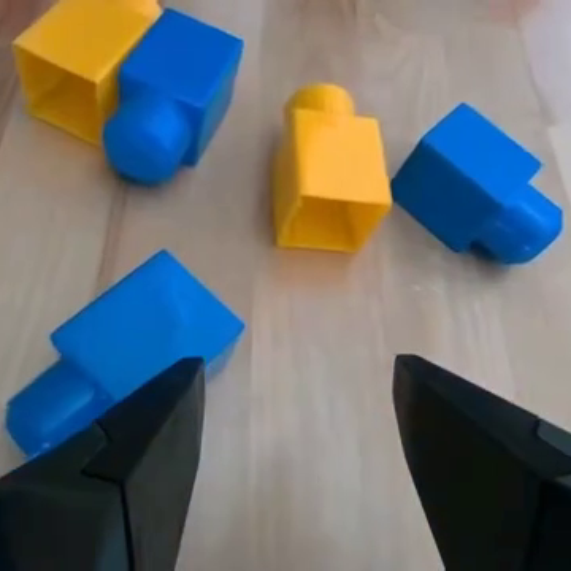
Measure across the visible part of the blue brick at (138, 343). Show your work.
Actual size: about 5.9 cm
Endpoints: (11, 438), (210, 291)
Apparent size = sqrt((210 - 11)^2 + (438 - 291)^2) = 247 px
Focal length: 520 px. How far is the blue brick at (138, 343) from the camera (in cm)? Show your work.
Distance = focal length * actual size / apparent size = 520 * 5.9 / 247 = 12.4 cm
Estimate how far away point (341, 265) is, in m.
0.187
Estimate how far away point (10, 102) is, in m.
0.191
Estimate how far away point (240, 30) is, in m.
0.235
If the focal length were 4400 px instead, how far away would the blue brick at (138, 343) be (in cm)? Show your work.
Distance = focal length * actual size / apparent size = 4400 * 5.9 / 247 = 105.1 cm
